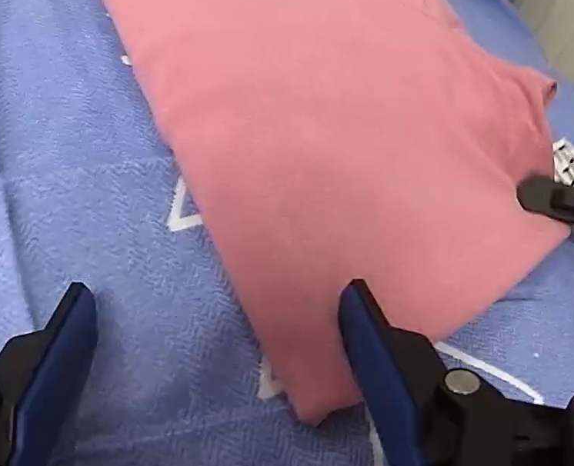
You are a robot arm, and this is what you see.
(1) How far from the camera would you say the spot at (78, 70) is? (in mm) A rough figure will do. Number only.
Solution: 156
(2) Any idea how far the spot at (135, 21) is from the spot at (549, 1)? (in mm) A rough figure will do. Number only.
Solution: 1299
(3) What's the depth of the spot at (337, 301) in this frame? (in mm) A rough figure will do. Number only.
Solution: 137
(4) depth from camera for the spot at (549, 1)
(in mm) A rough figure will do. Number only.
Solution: 1048
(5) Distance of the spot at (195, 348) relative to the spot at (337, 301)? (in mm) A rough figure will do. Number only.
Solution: 43
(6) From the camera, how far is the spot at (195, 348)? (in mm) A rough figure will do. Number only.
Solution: 118
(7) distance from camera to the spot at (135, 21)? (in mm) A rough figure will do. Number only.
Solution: 172
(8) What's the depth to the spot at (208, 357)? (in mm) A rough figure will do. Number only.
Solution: 118
